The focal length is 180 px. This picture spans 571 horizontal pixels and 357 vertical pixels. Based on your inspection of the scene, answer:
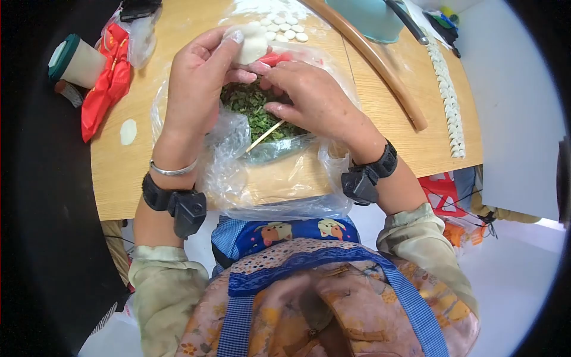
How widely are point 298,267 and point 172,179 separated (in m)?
0.178

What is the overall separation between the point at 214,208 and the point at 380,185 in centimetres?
25.0

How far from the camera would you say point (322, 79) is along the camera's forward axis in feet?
0.596

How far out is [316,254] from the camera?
221 millimetres

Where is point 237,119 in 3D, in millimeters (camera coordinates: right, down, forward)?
(-70, -79, 212)

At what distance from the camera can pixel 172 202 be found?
18.2 cm

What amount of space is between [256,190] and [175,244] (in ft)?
0.493

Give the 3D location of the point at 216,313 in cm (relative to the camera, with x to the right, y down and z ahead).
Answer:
(-8.9, 15.1, 15.9)

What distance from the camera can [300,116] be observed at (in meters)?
0.206

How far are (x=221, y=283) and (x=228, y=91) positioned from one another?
0.259 meters

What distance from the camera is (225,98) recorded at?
223mm

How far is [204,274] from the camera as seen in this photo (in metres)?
0.267

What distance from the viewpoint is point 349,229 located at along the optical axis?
43.3 cm

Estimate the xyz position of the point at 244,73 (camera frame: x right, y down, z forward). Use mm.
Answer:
(-53, -116, 166)

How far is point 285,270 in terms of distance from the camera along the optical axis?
19.7 cm

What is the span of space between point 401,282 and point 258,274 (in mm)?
186

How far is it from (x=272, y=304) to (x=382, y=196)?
216 mm

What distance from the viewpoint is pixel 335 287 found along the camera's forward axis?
0.559ft
